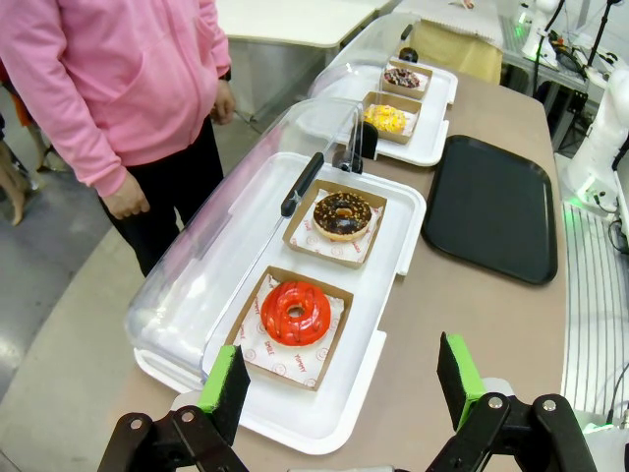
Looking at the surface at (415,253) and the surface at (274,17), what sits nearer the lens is the surface at (415,253).
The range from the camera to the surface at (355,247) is 55.8 centimeters.
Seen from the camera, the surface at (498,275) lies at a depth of 54.1 centimeters.
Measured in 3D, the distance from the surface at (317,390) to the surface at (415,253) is 27.1 centimeters.
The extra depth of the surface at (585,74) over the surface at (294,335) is 95.0 centimeters.
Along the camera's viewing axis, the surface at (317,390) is 42.6 centimeters out.
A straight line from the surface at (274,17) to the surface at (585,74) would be 167.0 centimeters long.
